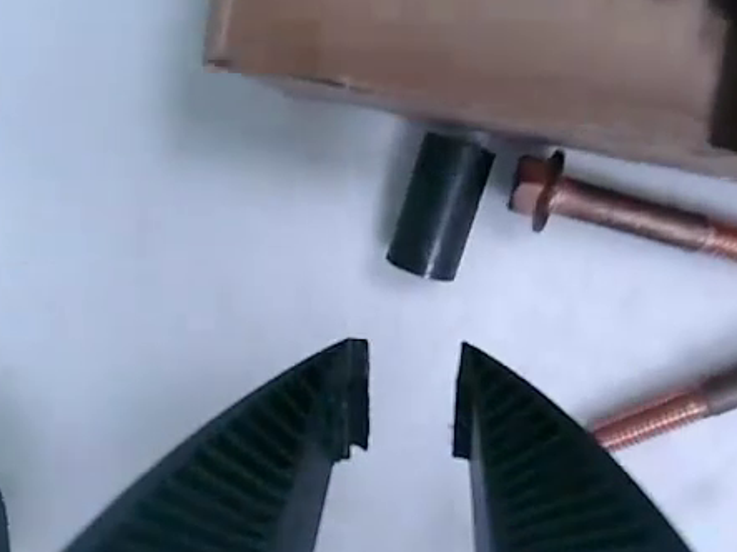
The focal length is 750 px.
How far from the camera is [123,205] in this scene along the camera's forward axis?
0.691ft

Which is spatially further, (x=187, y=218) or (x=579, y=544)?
(x=187, y=218)

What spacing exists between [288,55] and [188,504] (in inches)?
4.47

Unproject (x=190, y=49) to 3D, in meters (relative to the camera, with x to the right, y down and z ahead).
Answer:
(-0.047, -0.060, 0.202)

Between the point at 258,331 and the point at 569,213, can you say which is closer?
the point at 569,213

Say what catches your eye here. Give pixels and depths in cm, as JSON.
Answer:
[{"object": "black sleeve", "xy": [438, 208], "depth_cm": 17.5}]

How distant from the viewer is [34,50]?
21.2cm

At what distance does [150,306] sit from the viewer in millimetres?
212

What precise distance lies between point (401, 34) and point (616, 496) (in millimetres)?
130

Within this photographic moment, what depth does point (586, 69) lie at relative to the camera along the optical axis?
177mm

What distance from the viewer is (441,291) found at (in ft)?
0.63

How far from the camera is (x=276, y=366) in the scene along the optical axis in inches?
8.11

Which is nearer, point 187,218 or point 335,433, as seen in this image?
point 335,433

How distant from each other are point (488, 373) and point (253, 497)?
1.87 inches

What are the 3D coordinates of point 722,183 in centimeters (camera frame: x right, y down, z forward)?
(8.5, -2.2, 17.4)

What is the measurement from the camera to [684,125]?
0.17 meters

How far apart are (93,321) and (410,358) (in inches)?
3.56

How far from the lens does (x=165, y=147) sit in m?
0.21
